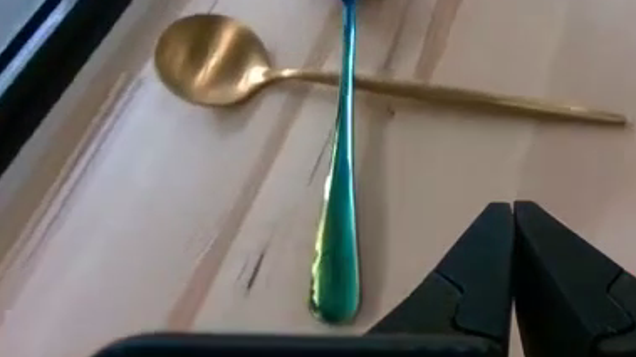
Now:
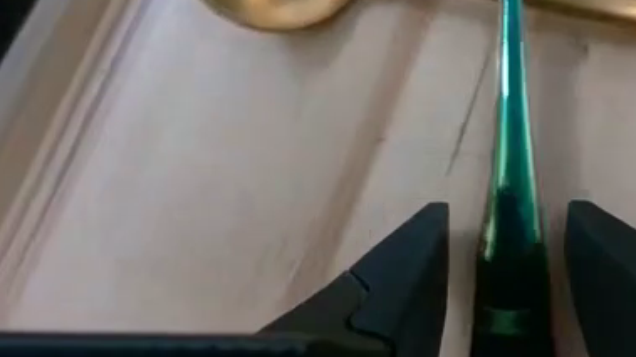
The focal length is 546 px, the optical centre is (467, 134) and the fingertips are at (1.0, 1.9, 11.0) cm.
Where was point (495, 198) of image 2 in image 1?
[327, 203]
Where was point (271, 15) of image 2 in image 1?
[208, 98]
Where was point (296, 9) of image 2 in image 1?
[224, 94]
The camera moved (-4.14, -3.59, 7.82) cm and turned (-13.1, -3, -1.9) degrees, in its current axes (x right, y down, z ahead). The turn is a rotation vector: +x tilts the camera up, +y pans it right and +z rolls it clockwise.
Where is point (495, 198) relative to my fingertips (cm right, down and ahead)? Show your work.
Match in image 1: (327, 203)
Lens distortion: small
With the camera's turn undone = (327, 203) rotated by (13.1, 3, 1.9) degrees = (357, 73)
Shift in x = 357 − 495 = -138 px
Pixels from centre = 357 − 467 = -110 px
Depth = (focal length × move right − pixels from centre × move ahead) / shift = (546 × (-4.14) − (-110) × 7.82) / (-138) = (-2260.44 − (-860.2)) / (-138) = -1400.24 / (-138) = 10.1 cm
Right of the camera = (x − centre x) × depth / focal length = (495 − 467) × 10.1 / 546 = 0.5 cm
Down from the camera = (y − centre y) × depth / focal length = (198 − 134) × 10.1 / 546 = 1.2 cm
From the fingertips = (right, down, depth) − fingertips = (0.5, 1.2, 10.1) − (1.0, 1.9, 11.0) = (-0.5, -0.7, -0.9) cm
Between the fingers? yes
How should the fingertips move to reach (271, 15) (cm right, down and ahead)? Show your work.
Match in image 1: (208, 98)
Lens distortion: small
With the camera's turn undone = (208, 98) rotated by (13.1, 3, 1.9) degrees = (235, -38)
Shift in y = -38 − 15 = -53 px
Pixels from centre = -38 − 134 = -172 px
Depth = (focal length × move down − pixels from centre × move ahead) / shift = (546 × (-3.59) − (-172) × 7.82) / (-53) = (-1960.14 − (-1345.04)) / (-53) = -615.1 / (-53) = 11.6 cm
Right of the camera = (x − centre x) × depth / focal length = (271 − 467) × 11.6 / 546 = -4.2 cm
Down from the camera = (y − centre y) × depth / focal length = (15 − 134) × 11.6 / 546 = -2.5 cm
From the fingertips = (right, down, depth) − fingertips = (-4.2, -2.5, 11.6) − (1.0, 1.9, 11.0) = (-5.2, -4.4, 0.6) cm
Between the fingers? no
